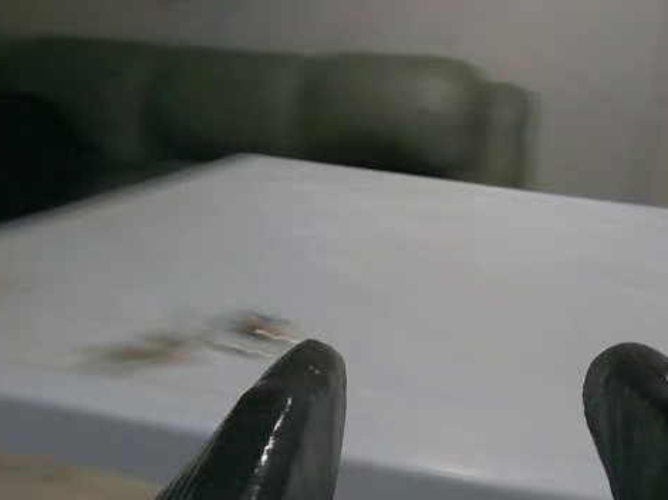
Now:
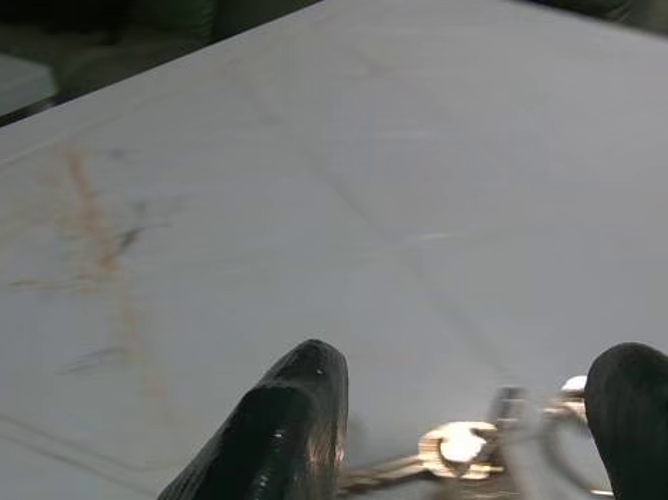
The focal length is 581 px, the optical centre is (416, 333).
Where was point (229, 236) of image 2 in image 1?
[74, 284]
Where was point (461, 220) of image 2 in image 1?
[222, 269]
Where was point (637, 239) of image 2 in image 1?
[333, 269]
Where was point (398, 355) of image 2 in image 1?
[151, 316]
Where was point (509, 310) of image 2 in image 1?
[227, 299]
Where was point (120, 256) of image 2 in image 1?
[8, 294]
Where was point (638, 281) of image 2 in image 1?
[318, 285]
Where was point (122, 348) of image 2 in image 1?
[1, 322]
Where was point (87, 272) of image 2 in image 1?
out of view
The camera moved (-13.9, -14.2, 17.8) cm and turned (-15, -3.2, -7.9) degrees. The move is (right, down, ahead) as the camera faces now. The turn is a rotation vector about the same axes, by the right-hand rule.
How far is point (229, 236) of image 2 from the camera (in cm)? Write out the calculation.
In image 1: (74, 284)
Lens distortion: small
Without the rotation = (74, 284) rotated by (15, 3.2, 7.9) degrees = (116, 81)
Shift in y = 81 - 236 = -155 px
Pixels from centre = 81 - 333 = -252 px
Depth = (focal length * move down - pixels from centre * move ahead) / shift = (581 * (-14.2) - (-252) * 17.8) / (-155) = (-8250.2 - (-4485.6)) / (-155) = -3764.6 / (-155) = 24.3 cm
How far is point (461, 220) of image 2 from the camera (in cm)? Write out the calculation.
In image 1: (222, 269)
Lens distortion: small
Without the rotation = (222, 269) rotated by (15, 3.2, 7.9) degrees = (267, 83)
Shift in x = 267 - 461 = -194 px
Pixels from centre = 267 - 416 = -149 px
Depth = (focal length * move right - pixels from centre * move ahead) / shift = (581 * (-13.9) - (-149) * 17.8) / (-194) = (-8075.9 - (-2652.2)) / (-194) = -5423.7 / (-194) = 28.0 cm
